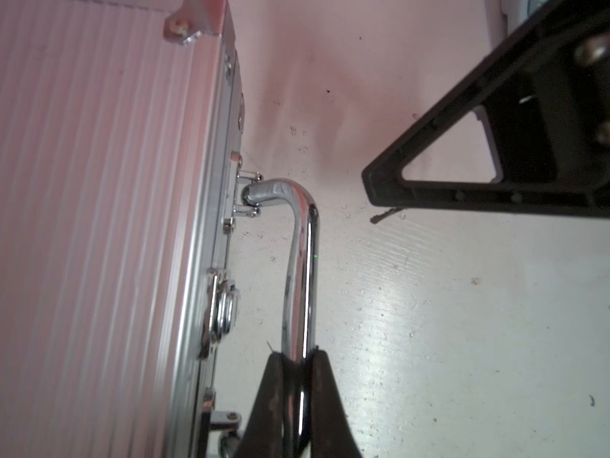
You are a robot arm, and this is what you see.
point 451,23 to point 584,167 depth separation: 14.6 centimetres.
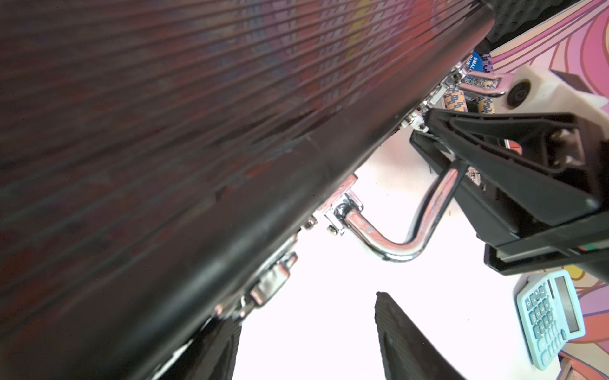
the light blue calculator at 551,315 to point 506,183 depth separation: 26.5 centimetres.
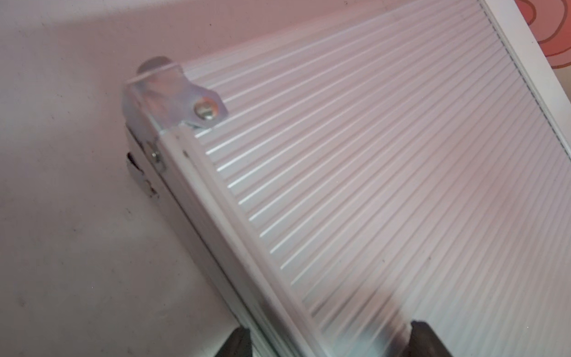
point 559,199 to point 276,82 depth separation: 5.9 centimetres.
